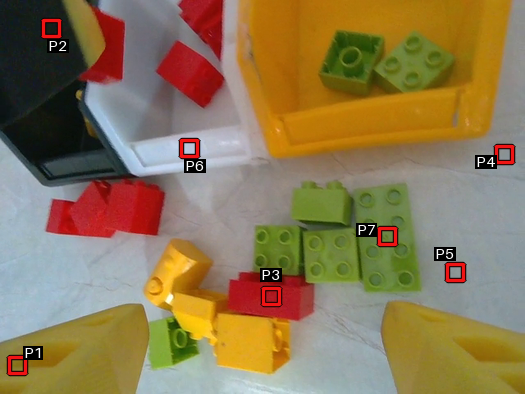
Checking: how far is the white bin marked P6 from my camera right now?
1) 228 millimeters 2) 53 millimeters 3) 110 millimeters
1) 228 millimeters
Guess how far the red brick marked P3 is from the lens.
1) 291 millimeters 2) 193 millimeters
2) 193 millimeters
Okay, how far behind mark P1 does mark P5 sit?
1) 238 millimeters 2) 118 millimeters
2) 118 millimeters
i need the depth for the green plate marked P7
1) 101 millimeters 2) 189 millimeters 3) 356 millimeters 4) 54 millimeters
2) 189 millimeters
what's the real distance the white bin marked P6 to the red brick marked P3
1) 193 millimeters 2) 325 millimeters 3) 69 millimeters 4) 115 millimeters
4) 115 millimeters
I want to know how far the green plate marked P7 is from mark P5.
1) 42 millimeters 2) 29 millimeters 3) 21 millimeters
1) 42 millimeters
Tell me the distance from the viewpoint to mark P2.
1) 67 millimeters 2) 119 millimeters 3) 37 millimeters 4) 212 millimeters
2) 119 millimeters
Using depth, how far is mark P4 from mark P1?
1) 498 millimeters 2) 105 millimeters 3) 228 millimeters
3) 228 millimeters
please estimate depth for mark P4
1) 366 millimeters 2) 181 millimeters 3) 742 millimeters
2) 181 millimeters
